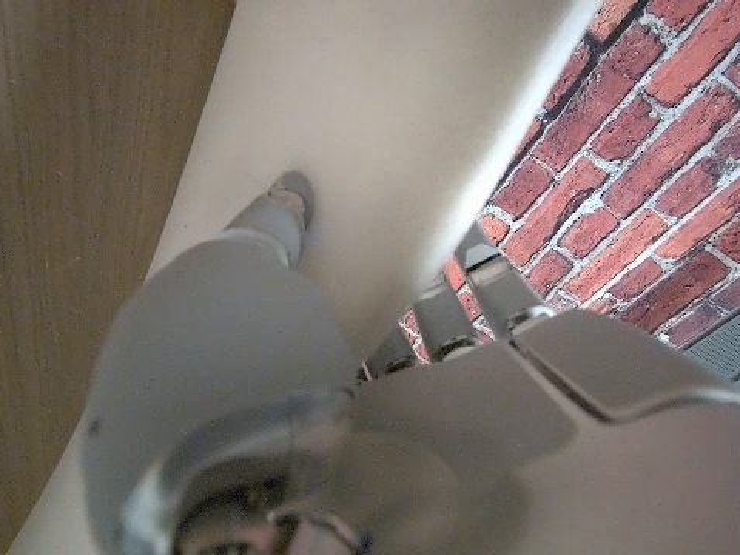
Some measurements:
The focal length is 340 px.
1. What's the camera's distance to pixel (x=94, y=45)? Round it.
0.18 metres
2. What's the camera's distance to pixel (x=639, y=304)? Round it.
0.67 metres
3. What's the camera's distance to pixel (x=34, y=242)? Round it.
0.20 metres
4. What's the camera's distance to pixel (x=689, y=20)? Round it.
0.48 metres
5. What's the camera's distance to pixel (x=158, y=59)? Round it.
0.22 metres
